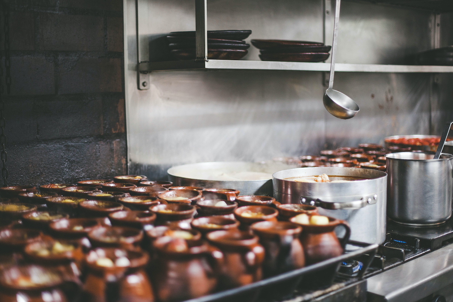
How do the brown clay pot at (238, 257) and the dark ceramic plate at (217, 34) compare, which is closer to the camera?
The brown clay pot
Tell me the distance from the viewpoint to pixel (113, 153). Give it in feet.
7.3 ft
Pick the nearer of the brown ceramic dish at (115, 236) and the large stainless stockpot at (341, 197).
The brown ceramic dish
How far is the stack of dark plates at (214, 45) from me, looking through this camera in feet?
6.8 ft
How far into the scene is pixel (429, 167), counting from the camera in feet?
6.6 ft
